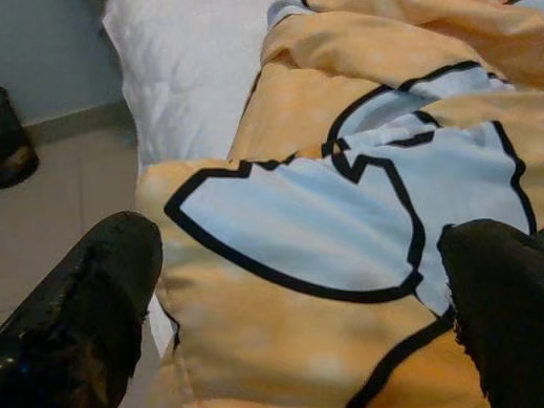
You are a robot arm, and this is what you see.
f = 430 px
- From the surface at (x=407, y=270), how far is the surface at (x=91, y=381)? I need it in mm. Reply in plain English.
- Straight-line distance, the surface at (x=407, y=270) to the surface at (x=91, y=381): 153 millimeters.
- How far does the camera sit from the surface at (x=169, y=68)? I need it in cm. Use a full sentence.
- The range from the camera to the surface at (x=169, y=68) is 55.7 centimeters.
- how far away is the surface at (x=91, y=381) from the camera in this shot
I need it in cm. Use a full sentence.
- From the viewpoint of this photo, the surface at (x=91, y=381) is 6.5 centimeters away.
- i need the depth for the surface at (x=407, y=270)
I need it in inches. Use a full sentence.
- The range from the camera to the surface at (x=407, y=270) is 7.5 inches.
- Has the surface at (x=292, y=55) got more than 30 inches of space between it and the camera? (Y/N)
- N
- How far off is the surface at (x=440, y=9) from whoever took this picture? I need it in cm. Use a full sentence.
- Looking through the camera, the surface at (x=440, y=9) is about 33.7 centimeters away.
